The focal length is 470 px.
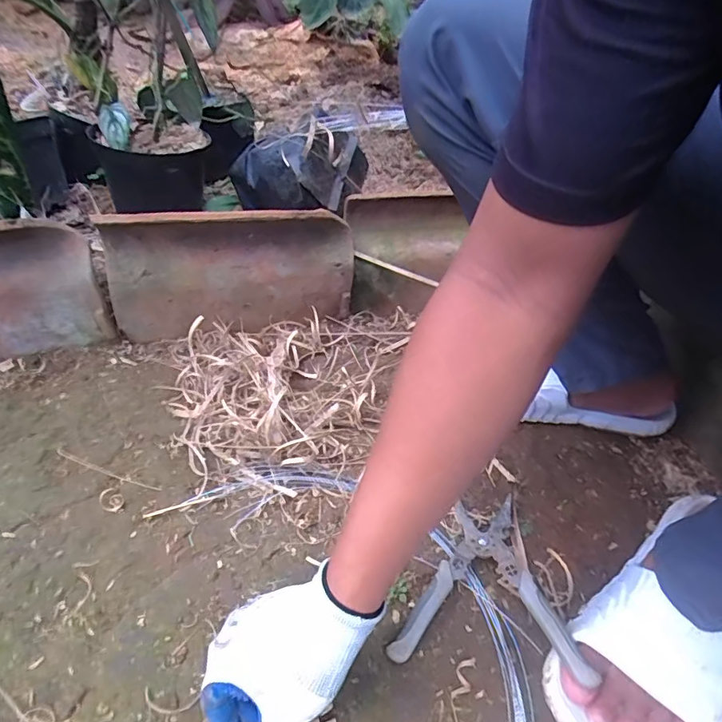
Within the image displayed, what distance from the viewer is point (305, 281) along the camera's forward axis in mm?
624

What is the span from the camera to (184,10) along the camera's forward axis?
125.2 cm

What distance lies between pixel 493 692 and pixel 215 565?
0.274 m

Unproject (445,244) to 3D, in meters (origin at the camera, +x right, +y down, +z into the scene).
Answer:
(0.120, -0.166, 0.672)

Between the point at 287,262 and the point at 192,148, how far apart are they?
0.190m

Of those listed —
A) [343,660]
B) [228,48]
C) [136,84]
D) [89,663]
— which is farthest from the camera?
[228,48]

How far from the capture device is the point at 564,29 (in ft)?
0.734

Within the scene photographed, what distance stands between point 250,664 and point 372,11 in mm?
1424

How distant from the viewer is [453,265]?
1.033ft

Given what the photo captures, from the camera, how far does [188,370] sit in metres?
0.577

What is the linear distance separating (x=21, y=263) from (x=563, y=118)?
0.553 metres

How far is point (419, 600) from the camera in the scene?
443 mm

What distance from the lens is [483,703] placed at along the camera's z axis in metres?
0.399

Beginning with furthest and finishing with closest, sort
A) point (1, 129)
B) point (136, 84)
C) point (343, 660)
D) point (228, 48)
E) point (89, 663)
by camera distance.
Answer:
point (228, 48) > point (136, 84) > point (1, 129) > point (89, 663) > point (343, 660)

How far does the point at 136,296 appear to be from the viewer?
0.567 m

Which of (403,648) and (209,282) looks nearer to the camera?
(403,648)

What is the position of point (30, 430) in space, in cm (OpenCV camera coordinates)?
(-36.1, 7.6, 51.5)

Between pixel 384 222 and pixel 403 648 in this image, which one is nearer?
pixel 403 648

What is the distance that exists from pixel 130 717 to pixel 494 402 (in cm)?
37.7

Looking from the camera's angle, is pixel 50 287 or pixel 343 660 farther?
pixel 50 287

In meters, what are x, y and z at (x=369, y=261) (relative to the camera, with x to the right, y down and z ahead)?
(0.012, -0.137, 0.650)

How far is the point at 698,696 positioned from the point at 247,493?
429 millimetres

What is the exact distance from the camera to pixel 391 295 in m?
0.682
